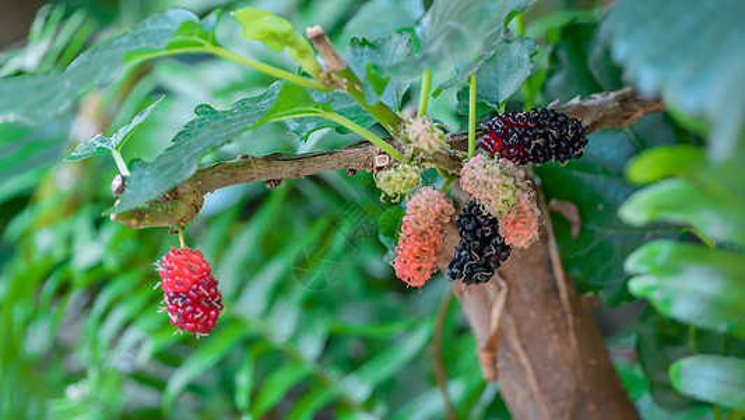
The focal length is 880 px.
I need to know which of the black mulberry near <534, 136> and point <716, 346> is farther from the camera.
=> point <716, 346>
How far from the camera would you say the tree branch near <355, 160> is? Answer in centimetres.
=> 22.4
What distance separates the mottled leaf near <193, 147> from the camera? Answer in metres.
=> 0.194
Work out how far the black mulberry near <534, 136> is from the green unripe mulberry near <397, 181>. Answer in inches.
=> 1.4
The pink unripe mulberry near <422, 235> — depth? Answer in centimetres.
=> 21.5
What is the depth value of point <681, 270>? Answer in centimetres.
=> 16.2
